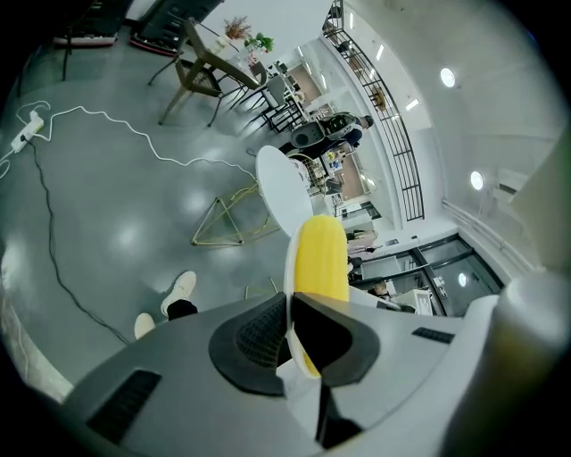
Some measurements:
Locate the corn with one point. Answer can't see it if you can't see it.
(321, 258)
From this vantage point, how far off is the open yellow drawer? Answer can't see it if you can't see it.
can't see it
